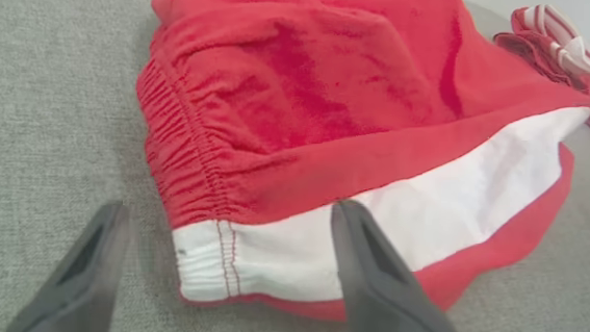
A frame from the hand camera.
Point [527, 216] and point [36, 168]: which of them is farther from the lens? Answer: Point [527, 216].
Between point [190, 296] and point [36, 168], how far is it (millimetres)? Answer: 72 millimeters.
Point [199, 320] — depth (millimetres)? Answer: 157 millimeters.
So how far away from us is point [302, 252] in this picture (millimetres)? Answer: 155 millimeters.
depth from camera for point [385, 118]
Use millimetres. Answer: 227 millimeters.
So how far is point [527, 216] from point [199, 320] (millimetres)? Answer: 154 millimeters.
